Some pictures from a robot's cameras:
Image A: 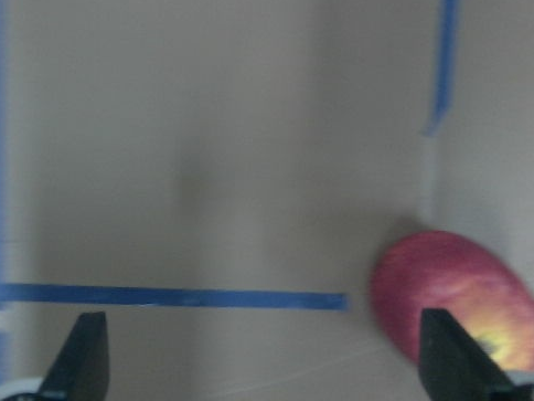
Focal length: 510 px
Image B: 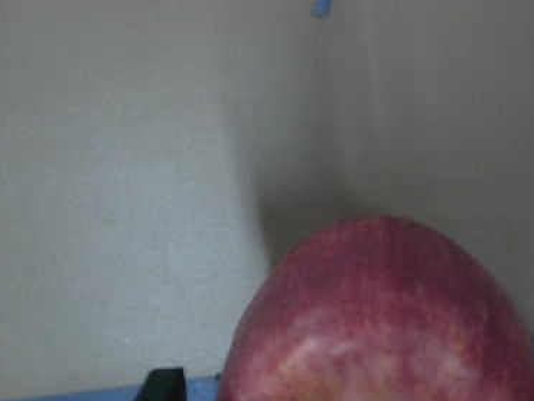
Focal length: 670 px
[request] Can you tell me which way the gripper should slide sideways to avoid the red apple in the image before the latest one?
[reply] Left
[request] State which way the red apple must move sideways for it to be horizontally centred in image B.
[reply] Left
